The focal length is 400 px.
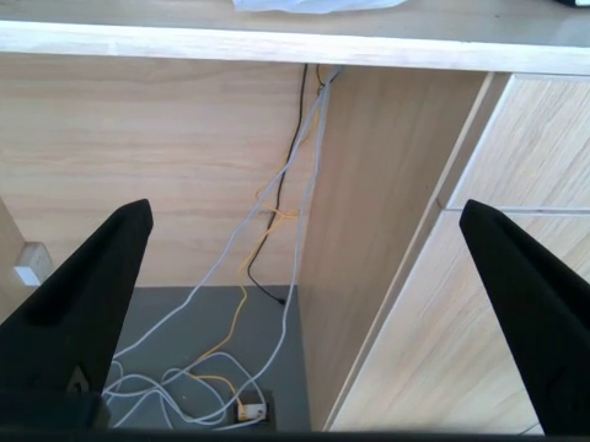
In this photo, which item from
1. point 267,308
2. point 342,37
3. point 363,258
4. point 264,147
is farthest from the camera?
point 267,308

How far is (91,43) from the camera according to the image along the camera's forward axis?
0.23 m

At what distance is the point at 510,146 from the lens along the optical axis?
32.7cm

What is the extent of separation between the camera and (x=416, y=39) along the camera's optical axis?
0.809 ft

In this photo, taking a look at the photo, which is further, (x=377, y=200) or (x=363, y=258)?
(x=363, y=258)

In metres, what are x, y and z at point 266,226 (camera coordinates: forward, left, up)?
(1.080, 0.079, -0.017)

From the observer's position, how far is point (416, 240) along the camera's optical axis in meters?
0.43

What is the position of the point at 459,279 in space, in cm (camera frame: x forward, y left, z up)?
(47.0, -18.7, -6.8)

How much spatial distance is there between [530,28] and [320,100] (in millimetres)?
527

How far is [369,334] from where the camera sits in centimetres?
57.2

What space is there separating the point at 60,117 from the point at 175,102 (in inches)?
9.46

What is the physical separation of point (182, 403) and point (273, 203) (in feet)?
1.86

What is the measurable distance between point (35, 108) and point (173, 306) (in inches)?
25.08

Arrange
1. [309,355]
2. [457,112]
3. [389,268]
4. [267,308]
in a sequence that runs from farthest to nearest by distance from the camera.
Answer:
[267,308] > [309,355] > [389,268] > [457,112]

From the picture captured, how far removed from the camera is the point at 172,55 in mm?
235

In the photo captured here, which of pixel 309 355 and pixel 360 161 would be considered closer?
pixel 360 161

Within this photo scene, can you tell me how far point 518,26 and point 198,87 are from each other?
2.085 ft

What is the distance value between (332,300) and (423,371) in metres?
0.22

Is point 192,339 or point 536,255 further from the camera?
point 192,339

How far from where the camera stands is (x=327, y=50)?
0.24 metres

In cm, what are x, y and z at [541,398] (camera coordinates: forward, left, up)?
(9.2, -5.5, -4.0)

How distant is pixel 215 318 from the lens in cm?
116.4

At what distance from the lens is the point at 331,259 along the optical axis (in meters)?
0.80
